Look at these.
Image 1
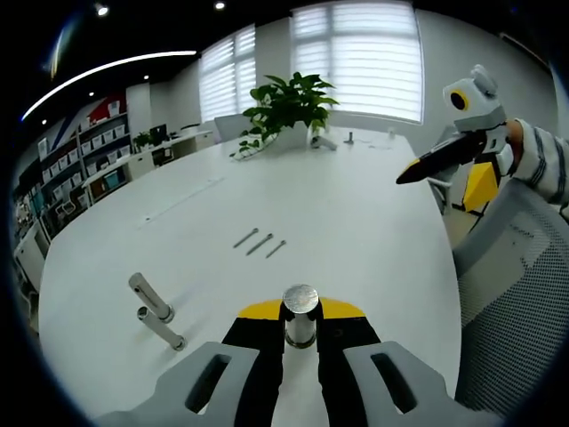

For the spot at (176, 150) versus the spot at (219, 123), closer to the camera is the spot at (219, 123).
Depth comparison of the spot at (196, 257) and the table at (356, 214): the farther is the table at (356, 214).
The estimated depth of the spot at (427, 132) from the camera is 1.65 meters.
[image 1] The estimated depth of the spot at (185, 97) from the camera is 3.28 meters.
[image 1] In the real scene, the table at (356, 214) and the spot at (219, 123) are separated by 1.25 meters, point to point.
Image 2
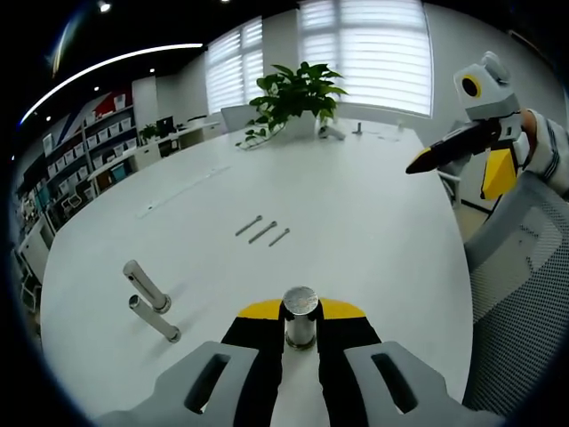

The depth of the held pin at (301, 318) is 0.10 meters.
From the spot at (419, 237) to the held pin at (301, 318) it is 0.22 meters.
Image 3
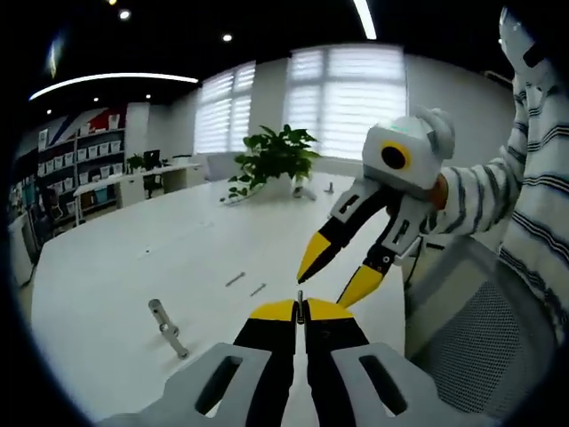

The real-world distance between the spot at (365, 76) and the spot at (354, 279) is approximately 2.75 meters.
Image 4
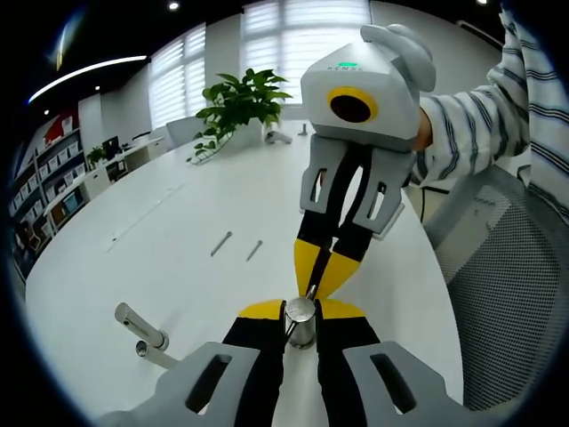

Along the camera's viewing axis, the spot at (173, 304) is 0.17 meters out.
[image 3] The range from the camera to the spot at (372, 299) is 0.30 meters.
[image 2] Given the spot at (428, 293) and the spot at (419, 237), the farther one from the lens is the spot at (419, 237).
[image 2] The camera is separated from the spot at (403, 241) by 0.23 meters.
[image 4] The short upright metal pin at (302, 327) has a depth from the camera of 0.12 meters.
